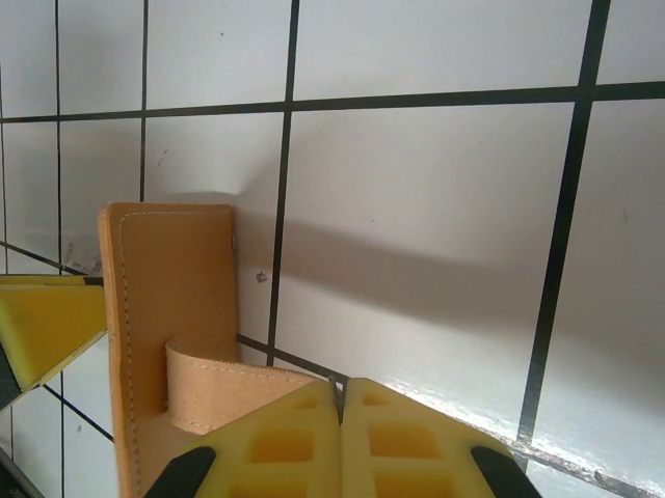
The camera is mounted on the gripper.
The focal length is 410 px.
Question: What is the direct line distance between the spot at pixel 656,265 and the spot at pixel 343,102?
A: 10 cm B: 2 cm C: 1 cm D: 5 cm
Answer: A

Question: Depth of the spot at pixel 205,258 from the viewer?
A: 33 cm B: 16 cm C: 71 cm
Answer: B

Question: Depth ordering question: the spot at pixel 38,331 in front of the spot at pixel 98,42 relative to the camera?
A: No B: Yes
Answer: B

Question: Depth estimate for the spot at pixel 269,26, please.
A: 8 cm B: 16 cm C: 34 cm
Answer: B

Question: Which sits closer to the camera, the spot at pixel 343,102 or the spot at pixel 656,265, in this frame?
A: the spot at pixel 343,102 B: the spot at pixel 656,265
Answer: B

Question: Give me the direct distance from the spot at pixel 38,331 to the spot at pixel 205,258.
A: 3 cm B: 6 cm
Answer: B

Question: For this image, determine the depth of the spot at pixel 521,143.
A: 11 cm B: 21 cm
Answer: A

Question: I'd like to know the distance between the spot at pixel 269,26 and the spot at pixel 521,143.
A: 102 cm B: 23 cm C: 11 cm D: 48 cm
Answer: C

